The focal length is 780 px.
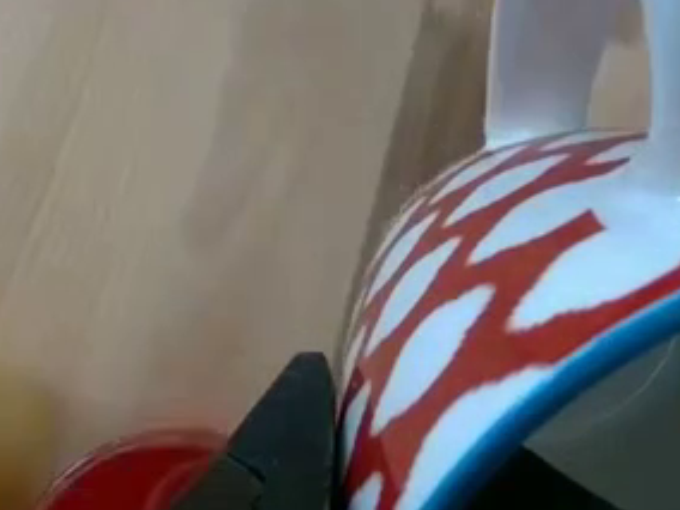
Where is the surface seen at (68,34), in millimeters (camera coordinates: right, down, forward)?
(-114, -92, 317)

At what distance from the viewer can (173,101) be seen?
0.315 m

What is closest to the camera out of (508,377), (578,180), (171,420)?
(508,377)

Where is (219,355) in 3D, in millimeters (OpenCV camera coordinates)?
(-48, 39, 303)

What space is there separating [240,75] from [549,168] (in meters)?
0.238

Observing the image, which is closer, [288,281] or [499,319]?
[499,319]

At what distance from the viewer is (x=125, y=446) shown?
19.8 cm

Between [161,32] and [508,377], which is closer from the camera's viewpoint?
[508,377]

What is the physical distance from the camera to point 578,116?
0.423 feet

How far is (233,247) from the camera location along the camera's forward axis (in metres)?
0.308

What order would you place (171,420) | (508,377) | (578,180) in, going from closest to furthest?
(508,377) → (578,180) → (171,420)

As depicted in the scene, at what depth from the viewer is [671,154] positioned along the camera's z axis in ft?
0.236

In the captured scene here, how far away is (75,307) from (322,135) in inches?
4.76

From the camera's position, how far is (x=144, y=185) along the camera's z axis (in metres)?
0.310

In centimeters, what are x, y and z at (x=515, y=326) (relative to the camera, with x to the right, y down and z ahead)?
(1.5, 0.6, 6.7)

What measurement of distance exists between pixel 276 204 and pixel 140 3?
103 mm

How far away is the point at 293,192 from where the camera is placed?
0.313m

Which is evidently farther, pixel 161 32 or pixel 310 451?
pixel 161 32

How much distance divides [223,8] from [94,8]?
0.054 metres

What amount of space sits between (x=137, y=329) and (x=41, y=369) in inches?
1.61

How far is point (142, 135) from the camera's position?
1.026 ft

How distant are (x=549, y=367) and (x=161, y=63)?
287 millimetres

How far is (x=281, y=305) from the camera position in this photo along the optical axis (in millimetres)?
307
